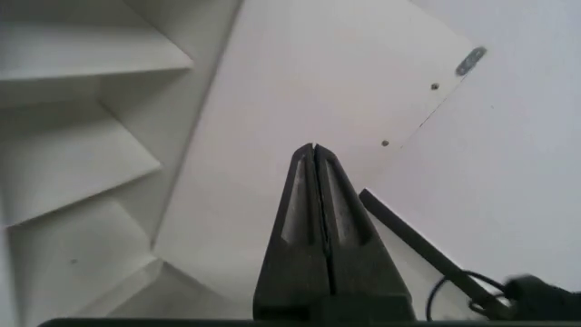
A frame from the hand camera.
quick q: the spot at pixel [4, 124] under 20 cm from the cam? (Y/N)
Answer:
N
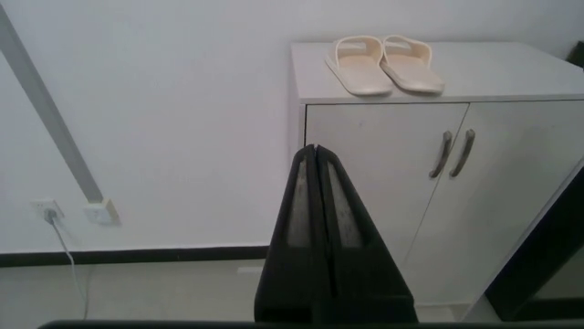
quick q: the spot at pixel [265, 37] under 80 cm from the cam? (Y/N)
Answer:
Y
